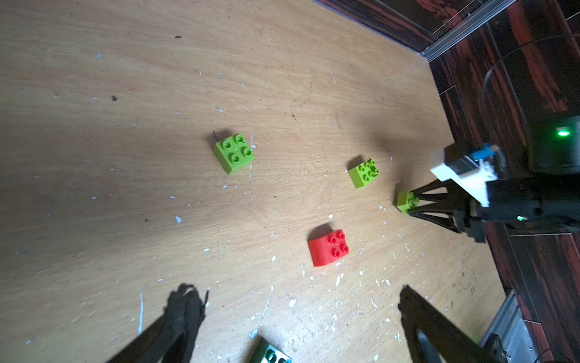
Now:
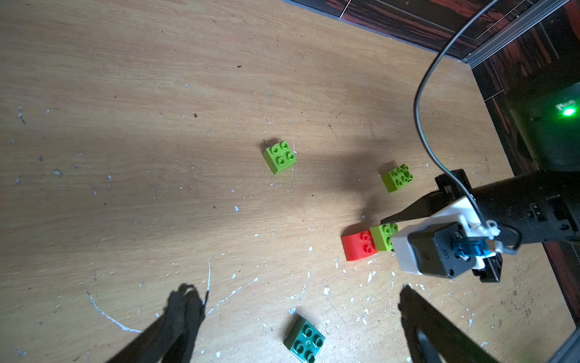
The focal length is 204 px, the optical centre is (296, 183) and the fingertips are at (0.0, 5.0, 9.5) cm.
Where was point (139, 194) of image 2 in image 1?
[22, 212]
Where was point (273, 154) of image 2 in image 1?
[225, 150]
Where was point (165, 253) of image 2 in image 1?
[70, 291]
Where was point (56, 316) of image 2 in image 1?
out of view
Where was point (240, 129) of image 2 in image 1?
[181, 118]
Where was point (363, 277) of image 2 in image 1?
[331, 281]
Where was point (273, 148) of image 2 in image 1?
[225, 143]
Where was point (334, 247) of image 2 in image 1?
[300, 253]
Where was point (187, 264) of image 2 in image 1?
[107, 300]
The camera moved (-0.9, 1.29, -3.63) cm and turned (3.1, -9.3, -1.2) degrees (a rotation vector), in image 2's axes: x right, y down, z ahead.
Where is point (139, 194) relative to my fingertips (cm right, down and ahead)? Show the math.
In image 1: (22, 212)
Lens distortion: small
With the camera's turn undone = (22, 212) rotated by (-3.1, 9.3, 1.2) degrees = (97, 213)
Parallax in x = 97 − 139 = -42 px
Pixels from centre = 97 − 296 = -199 px
Depth = (focal length × move right − pixels from centre × move ahead) ÷ parallax = (204 × (-0.9) − (-199) × (-3.63)) ÷ (-42) = (-183.6 − 722.37) ÷ (-42) = -905.97 ÷ (-42) = 21.6 cm
Right of the camera = (x − centre x) × depth ÷ focal length = (139 − 296) × 21.6 ÷ 204 = -16.6 cm
Down from the camera = (y − centre y) × depth ÷ focal length = (194 − 183) × 21.6 ÷ 204 = 1.2 cm
From the fingertips = (right, down, depth) − fingertips = (-16.6, 1.2, 21.6) − (0.0, 5.0, 9.5) = (-16.6, -3.8, 12.1) cm
Would the fingertips close on that exact spot? no
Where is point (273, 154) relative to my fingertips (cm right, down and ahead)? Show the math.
In image 1: (225, 150)
Lens distortion: small
With the camera's turn undone = (225, 150) rotated by (-3.1, 9.3, 1.2) degrees = (261, 161)
Parallax in x = 261 − 273 = -12 px
Pixels from centre = 261 − 296 = -35 px
Depth = (focal length × move right − pixels from centre × move ahead) ÷ parallax = (204 × (-0.9) − (-35) × (-3.63)) ÷ (-12) = (-183.6 − 127.05) ÷ (-12) = -310.65 ÷ (-12) = 25.9 cm
Right of the camera ≈ -3.0 cm
Down from the camera ≈ -3.5 cm
From the fingertips = (right, down, depth) − fingertips = (-3.0, -3.5, 25.9) − (0.0, 5.0, 9.5) = (-3.0, -8.5, 16.4) cm
Would the fingertips close on that exact spot? no
